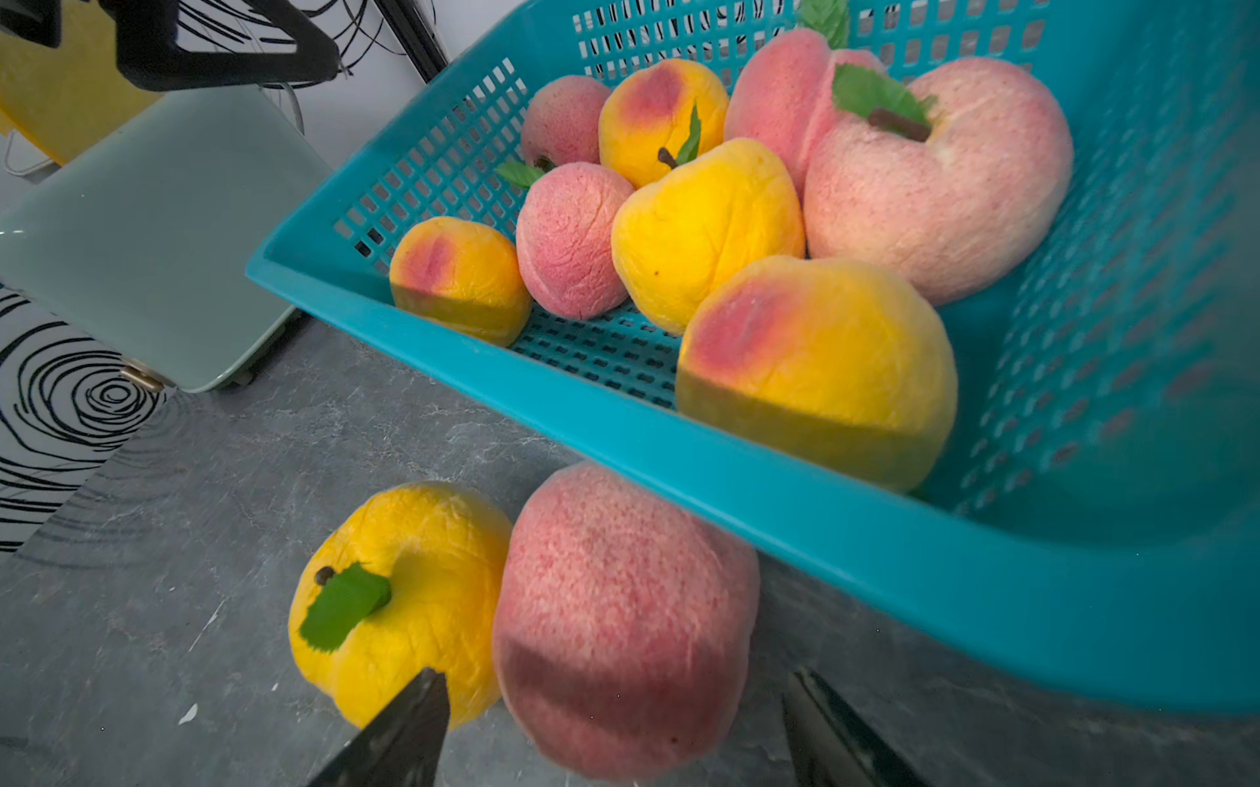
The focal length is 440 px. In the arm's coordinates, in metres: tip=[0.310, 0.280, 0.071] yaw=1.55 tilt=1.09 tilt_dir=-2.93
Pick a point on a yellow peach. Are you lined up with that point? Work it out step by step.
Yellow peach: at (409, 593)
Where the gripper would land if lowered vertically: (626, 644)
Offset right in the picture ≈ -0.071 m
Offset up in the picture ≈ 0.015 m
Picture right, in the arm's axes = (cos(yaw), sin(yaw)) = (cos(1.55), sin(1.55)) = (0.021, 1.000)
Picture up, in the arm's axes = (-sin(yaw), cos(yaw)) = (-1.000, 0.021)
Move = offset right * picture right + offset up * picture up = -0.071 * (0.021, 1.000) + 0.015 * (-1.000, 0.021) = (-0.016, -0.071) m
Target = tip + move = (0.310, 0.280) + (-0.016, -0.071) = (0.294, 0.209) m
Length of the move = sqrt((-0.016)^2 + (-0.071)^2) = 0.073 m
Lined up (within 0.02 m)? 0.073 >= 0.02, so no
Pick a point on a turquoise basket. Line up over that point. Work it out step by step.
Turquoise basket: at (818, 517)
Where the gripper would land if lowered vertically: (626, 644)
Offset right in the picture ≈ 0.044 m
Offset up in the picture ≈ 0.010 m
Picture right, in the arm's axes = (cos(yaw), sin(yaw)) = (cos(1.55), sin(1.55)) = (0.021, 1.000)
Picture up, in the arm's axes = (-sin(yaw), cos(yaw)) = (-1.000, 0.021)
Move = offset right * picture right + offset up * picture up = 0.044 * (0.021, 1.000) + 0.010 * (-1.000, 0.021) = (-0.009, 0.044) m
Target = tip + move = (0.310, 0.280) + (-0.009, 0.044) = (0.301, 0.324) m
Length of the move = sqrt((-0.009)^2 + 0.044^2) = 0.045 m
Lined up before moving (within 0.02 m)? 0.045 >= 0.02, so no
